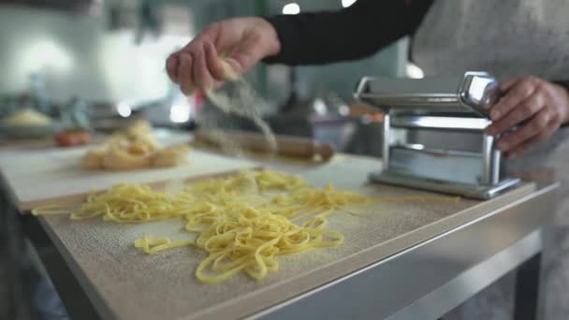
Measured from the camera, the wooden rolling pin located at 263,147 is 111.3 cm away.
